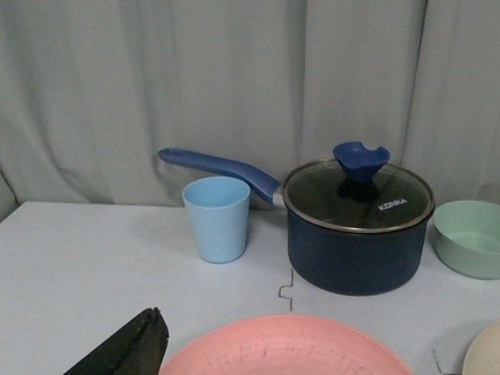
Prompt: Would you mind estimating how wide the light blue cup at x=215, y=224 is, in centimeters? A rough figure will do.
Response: 6 cm

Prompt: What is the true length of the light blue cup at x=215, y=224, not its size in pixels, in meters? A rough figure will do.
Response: 0.10 m

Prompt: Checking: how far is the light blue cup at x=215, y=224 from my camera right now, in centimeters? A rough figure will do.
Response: 51 cm

